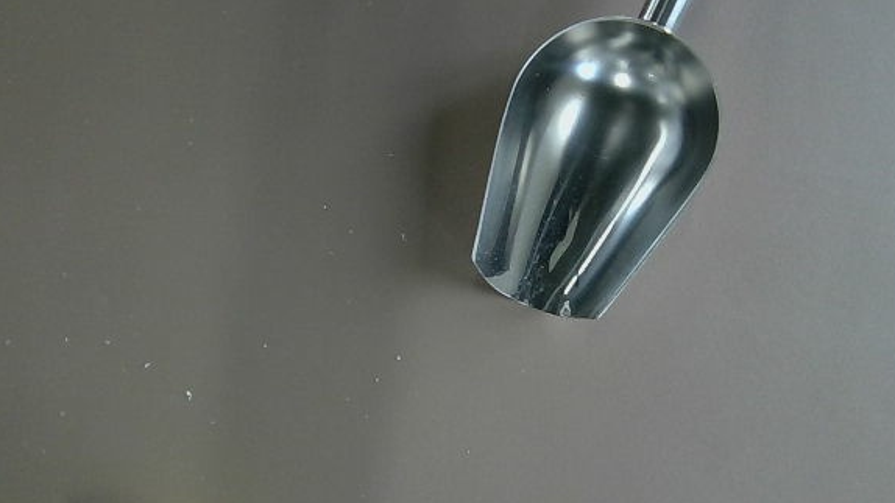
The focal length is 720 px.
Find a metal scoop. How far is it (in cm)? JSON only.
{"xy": [607, 137], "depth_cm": 34.8}
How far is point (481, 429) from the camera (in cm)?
37.8
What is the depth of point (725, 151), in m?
0.368
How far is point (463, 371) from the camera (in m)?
0.377
